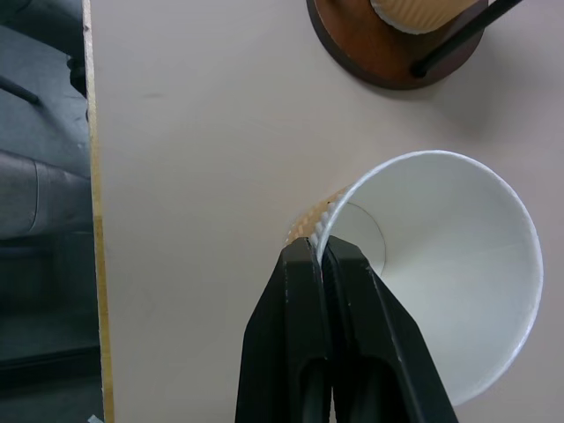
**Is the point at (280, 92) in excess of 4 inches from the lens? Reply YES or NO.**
YES.

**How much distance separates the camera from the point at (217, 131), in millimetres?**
Roughly 185 millimetres.

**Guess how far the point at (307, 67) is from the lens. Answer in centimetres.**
Roughly 19.6 centimetres.

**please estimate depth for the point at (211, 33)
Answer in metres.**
Roughly 0.185 metres.

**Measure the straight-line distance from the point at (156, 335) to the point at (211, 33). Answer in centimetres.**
Roughly 16.1 centimetres.

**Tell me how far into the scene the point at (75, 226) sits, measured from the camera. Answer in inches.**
Roughly 18.8 inches.

